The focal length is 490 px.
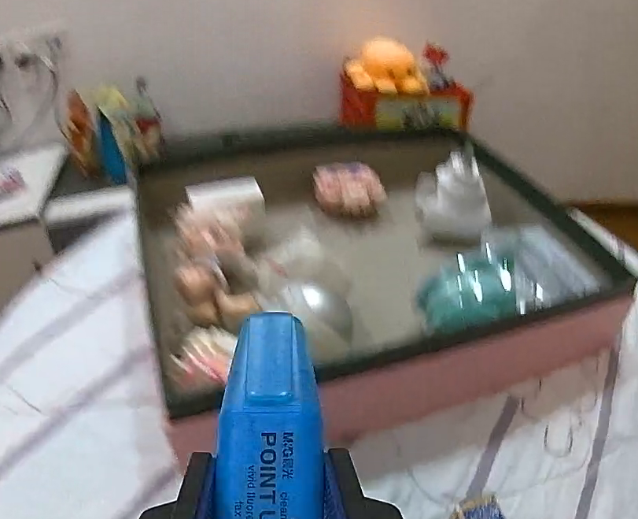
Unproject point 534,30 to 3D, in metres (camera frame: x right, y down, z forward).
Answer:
(0.600, -0.651, 1.140)

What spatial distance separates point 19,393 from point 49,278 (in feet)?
0.314

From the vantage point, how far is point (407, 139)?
360 mm

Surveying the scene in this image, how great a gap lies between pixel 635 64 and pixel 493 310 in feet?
5.158

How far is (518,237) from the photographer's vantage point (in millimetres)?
273

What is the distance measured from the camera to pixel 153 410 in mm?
198

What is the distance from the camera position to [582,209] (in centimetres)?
159.2

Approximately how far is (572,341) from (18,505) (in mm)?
269

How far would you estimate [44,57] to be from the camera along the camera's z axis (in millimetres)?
911

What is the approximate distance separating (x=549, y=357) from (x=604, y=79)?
1469 millimetres

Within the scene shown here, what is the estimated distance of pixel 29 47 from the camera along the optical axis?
0.887 metres

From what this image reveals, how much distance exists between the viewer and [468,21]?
110.1 cm

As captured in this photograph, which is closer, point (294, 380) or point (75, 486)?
point (294, 380)

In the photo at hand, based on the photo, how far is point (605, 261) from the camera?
0.238m

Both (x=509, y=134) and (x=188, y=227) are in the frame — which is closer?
(x=188, y=227)

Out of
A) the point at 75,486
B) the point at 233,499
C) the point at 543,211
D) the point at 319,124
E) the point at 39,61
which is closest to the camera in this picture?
the point at 233,499

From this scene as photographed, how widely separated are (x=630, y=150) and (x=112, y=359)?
1838mm

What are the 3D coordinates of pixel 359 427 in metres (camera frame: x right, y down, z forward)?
(0.018, 0.068, 0.191)

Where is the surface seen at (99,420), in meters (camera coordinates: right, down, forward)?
(-0.098, 0.070, 0.191)

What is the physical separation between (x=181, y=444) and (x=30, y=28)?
1.094 meters

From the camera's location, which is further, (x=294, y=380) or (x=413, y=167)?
(x=413, y=167)

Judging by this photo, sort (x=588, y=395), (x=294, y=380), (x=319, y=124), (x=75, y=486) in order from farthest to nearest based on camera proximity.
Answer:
(x=319, y=124) → (x=588, y=395) → (x=75, y=486) → (x=294, y=380)

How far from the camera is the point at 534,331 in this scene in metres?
0.202
